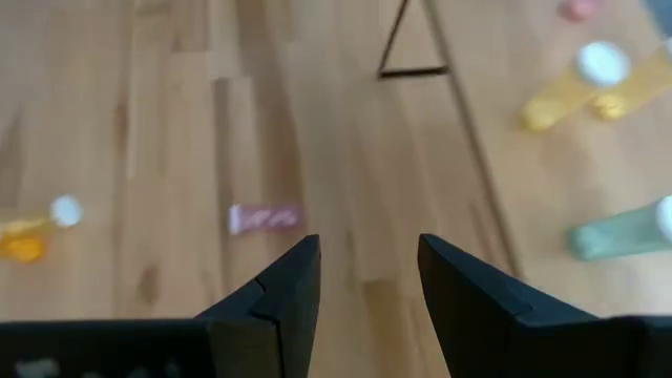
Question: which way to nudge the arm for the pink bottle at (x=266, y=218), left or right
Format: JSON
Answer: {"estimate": "left"}

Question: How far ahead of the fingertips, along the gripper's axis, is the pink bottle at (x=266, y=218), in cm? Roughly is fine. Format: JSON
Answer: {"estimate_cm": 21}

